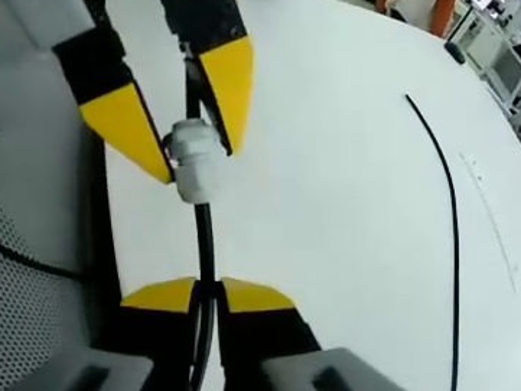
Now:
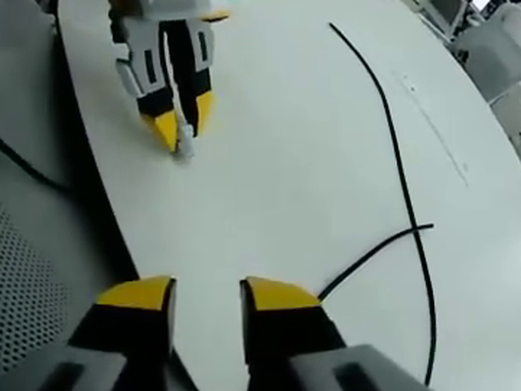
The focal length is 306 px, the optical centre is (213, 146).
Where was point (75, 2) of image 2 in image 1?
[127, 32]
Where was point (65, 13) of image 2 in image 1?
hidden
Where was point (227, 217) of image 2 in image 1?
hidden
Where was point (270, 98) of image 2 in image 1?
[335, 187]
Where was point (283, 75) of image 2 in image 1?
[353, 157]
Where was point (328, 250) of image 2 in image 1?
hidden
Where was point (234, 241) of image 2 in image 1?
hidden
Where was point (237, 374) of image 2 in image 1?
out of view
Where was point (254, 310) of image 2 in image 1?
on the gripper
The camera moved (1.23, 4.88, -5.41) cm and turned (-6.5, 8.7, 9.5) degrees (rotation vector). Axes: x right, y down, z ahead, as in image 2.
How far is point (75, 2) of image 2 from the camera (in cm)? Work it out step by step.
Match in image 1: (127, 32)
Lens distortion: too large to triangulate
Estimated depth ≈ 37.0 cm
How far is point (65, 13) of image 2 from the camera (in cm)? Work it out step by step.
Match in image 1: hidden, so can't triangulate
Estimated depth ≈ 35.1 cm
